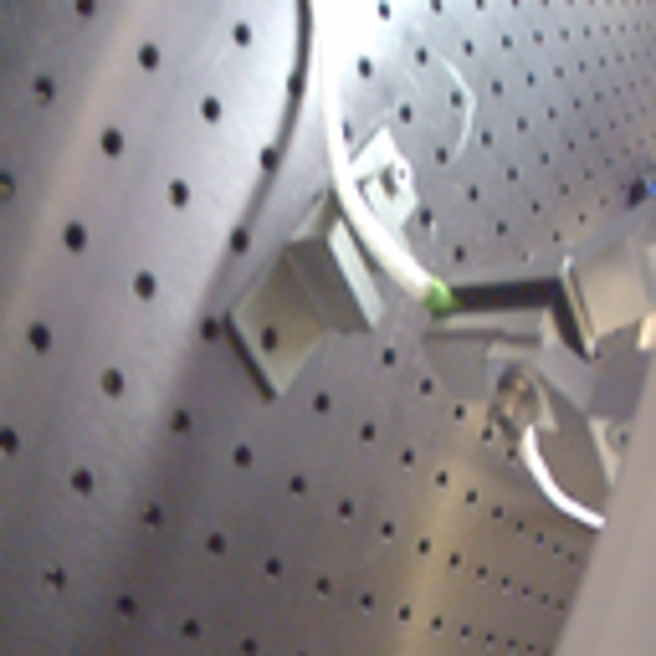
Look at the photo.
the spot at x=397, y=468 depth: 22.6 centimetres
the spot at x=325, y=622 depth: 20.7 centimetres
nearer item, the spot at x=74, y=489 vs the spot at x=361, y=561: the spot at x=74, y=489
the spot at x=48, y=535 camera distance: 14.4 centimetres
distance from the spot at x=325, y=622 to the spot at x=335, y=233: 11.8 centimetres
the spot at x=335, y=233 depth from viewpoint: 16.8 centimetres
